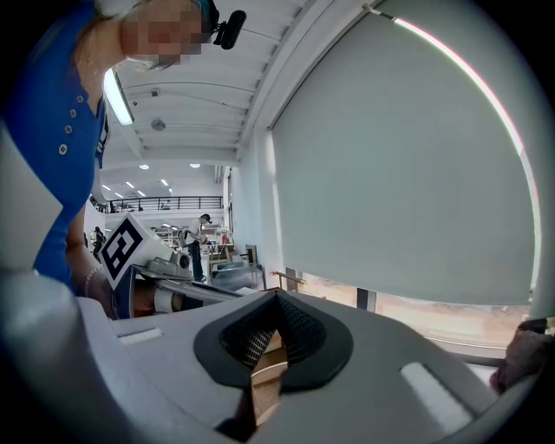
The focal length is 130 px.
Let me know whether the spot at pixel (249, 247) is farther from the camera than 750mm.
A. No
B. Yes
B
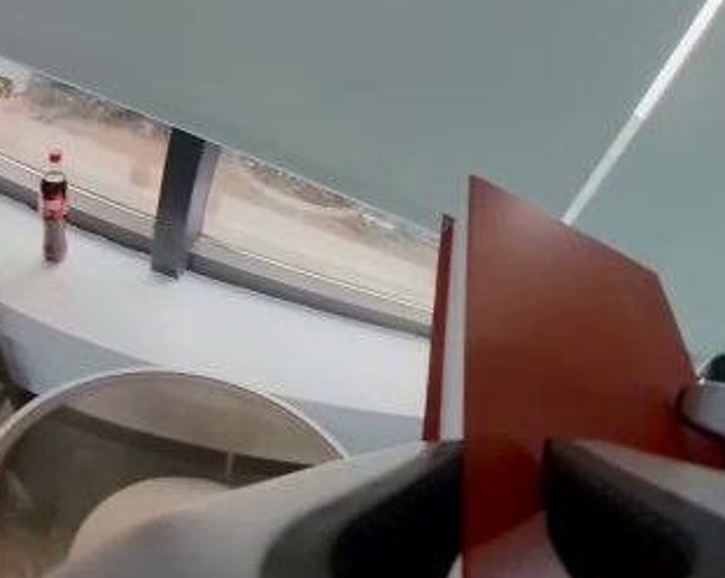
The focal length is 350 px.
Let me know whether the spot at pixel (241, 8) is farther from the camera than 1000mm.
A. Yes
B. No
B
